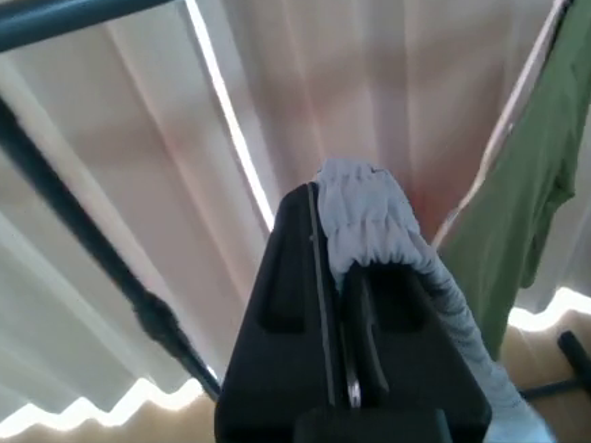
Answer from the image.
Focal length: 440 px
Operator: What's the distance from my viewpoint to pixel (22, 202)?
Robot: 60.9 cm.
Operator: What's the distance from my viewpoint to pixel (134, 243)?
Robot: 69.0 cm.
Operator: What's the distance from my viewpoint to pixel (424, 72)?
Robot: 54.6 cm.
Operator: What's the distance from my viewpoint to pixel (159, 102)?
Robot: 51.9 cm.
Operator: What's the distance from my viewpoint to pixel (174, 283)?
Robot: 78.0 cm.
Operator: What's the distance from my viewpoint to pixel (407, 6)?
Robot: 47.5 cm.
